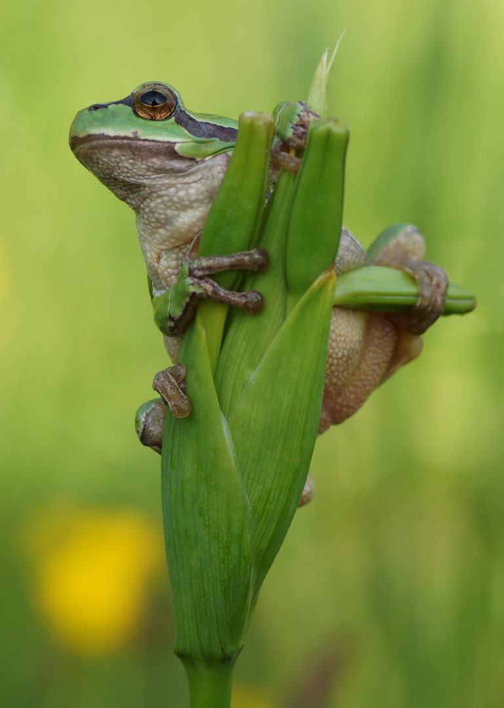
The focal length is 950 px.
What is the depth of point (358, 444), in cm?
16.3
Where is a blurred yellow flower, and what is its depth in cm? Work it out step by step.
Pixel: (94, 575)
Edges: (90, 657), (97, 510)
Apparent size = √((97 - 90)² + (657 - 510)²) = 147 px
Actual size ≈ 2.5 cm
Distance from the camera = focal length × actual size / apparent size = 950 × 2.5 / 147 = 16.2 cm
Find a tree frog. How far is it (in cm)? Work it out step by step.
Pixel: (174, 221)
Edges: (78, 113), (389, 373)
Apparent size = √((389 - 78)² + (373 - 113)²) = 405 px
Actual size ≈ 4.3 cm
Distance from the camera = focal length × actual size / apparent size = 950 × 4.3 / 405 = 10.1 cm
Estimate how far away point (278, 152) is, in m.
0.092
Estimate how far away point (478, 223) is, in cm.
16.4
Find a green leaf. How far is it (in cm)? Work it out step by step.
Pixel: (206, 520)
Edges: (195, 318), (215, 664)
Apparent size = √((215 - 195)² + (664 - 318)²) = 347 px
Actual size ≈ 3.4 cm
Distance from the camera = focal length × actual size / apparent size = 950 × 3.4 / 347 = 9.3 cm
